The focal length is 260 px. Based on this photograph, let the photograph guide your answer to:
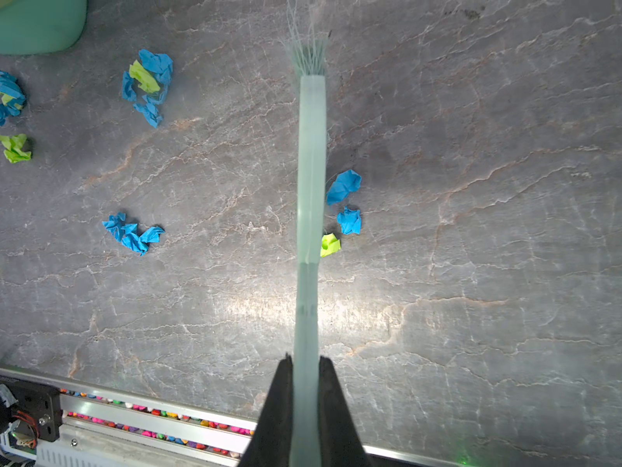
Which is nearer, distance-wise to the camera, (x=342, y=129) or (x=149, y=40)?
(x=342, y=129)

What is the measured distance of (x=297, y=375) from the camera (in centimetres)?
8.2

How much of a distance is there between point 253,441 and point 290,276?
0.641ft

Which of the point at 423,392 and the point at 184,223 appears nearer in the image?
the point at 423,392

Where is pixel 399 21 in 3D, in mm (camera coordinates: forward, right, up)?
(210, 71, 162)

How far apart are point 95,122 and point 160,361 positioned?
0.887 feet

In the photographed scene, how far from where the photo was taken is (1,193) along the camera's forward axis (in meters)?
0.34

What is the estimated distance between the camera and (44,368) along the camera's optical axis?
0.36 metres

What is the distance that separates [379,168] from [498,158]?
8.9 centimetres

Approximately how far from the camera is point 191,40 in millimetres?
251

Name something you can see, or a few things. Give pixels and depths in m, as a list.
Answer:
- paper scraps (133, 234): 0.286 m

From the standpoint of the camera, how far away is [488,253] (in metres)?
0.22

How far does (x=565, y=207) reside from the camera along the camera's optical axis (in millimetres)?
202

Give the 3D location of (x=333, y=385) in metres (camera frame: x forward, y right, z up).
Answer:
(0.080, 0.007, -0.042)

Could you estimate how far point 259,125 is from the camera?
246 mm

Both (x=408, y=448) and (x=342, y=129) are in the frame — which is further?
(x=408, y=448)

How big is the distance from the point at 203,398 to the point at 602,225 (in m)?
0.40

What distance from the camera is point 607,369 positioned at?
0.690 feet
